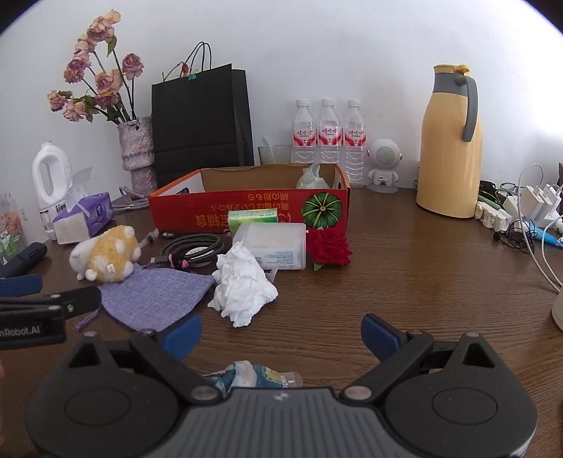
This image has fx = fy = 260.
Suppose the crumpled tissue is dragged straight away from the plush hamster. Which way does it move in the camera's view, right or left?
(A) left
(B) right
(B)
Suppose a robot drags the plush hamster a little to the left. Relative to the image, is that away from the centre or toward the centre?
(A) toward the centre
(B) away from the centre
(B)
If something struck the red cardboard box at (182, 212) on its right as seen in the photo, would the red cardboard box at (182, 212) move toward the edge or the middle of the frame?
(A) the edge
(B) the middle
(A)
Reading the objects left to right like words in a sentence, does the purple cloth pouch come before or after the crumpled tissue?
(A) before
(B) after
(A)
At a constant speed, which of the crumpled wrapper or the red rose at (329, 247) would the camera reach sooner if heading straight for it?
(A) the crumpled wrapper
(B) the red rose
(A)
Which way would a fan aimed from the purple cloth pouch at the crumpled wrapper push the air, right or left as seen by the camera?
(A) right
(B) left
(A)
